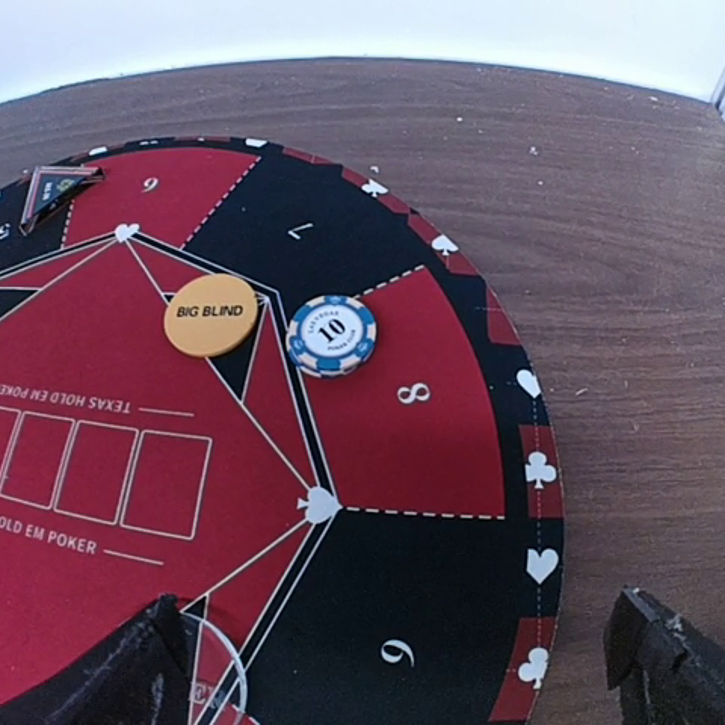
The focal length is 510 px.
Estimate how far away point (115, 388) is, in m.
0.22
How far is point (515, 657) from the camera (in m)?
0.17
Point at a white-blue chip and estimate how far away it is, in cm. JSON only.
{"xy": [331, 336], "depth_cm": 23.1}
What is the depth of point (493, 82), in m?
0.38
